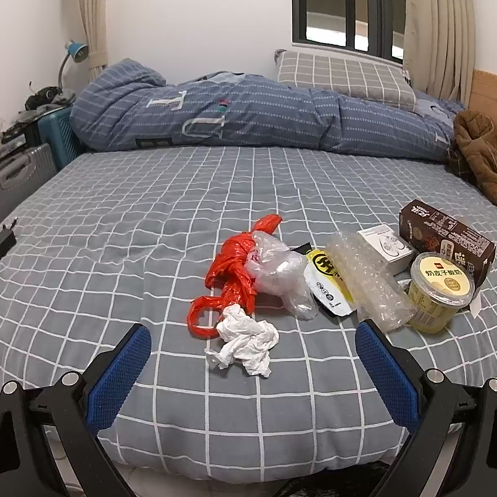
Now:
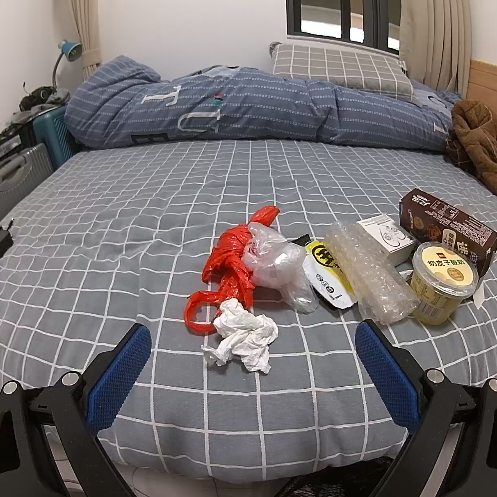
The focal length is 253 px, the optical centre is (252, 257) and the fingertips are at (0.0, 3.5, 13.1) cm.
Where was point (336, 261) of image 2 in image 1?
[336, 269]
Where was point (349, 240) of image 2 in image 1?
[349, 249]
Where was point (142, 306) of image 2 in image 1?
[146, 310]
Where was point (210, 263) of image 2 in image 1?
[213, 269]
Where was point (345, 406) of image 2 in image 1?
[342, 410]
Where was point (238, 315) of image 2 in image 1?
[240, 321]
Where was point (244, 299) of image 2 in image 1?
[246, 305]
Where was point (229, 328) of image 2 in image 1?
[231, 333]
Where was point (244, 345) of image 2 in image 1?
[245, 349]
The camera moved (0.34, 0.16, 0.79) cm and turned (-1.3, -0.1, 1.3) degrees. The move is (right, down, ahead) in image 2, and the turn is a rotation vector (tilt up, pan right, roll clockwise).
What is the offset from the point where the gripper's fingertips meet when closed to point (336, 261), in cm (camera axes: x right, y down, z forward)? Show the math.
Match in image 1: (336, 269)
Lens distortion: small
Without the rotation = (336, 269) rotated by (1.3, 0.1, -1.3) degrees = (337, 261)
Parallax in x = 337 - 336 = 1 px, too small to triangulate
Depth by eye: about 29.1 cm
Right of the camera: about 10.1 cm
Down from the camera: about 0.4 cm
From the fingertips = (right, down, depth) - fingertips = (10.1, 0.4, 29.1) - (0.0, 3.5, 13.1) = (10.1, -3.1, 16.0) cm
Between the fingers? no
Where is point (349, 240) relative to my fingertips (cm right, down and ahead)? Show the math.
Match in image 1: (349, 249)
Lens distortion: small
Without the rotation = (349, 249) rotated by (1.3, 0.1, -1.3) degrees = (349, 241)
Parallax in y = 241 - 240 = 1 px, too small to triangulate
Depth by eye: about 28.1 cm
Right of the camera: about 11.3 cm
Down from the camera: about -2.0 cm
From the fingertips = (right, down, depth) - fingertips = (11.3, -2.0, 28.1) - (0.0, 3.5, 13.1) = (11.3, -5.5, 15.0) cm
Between the fingers? no
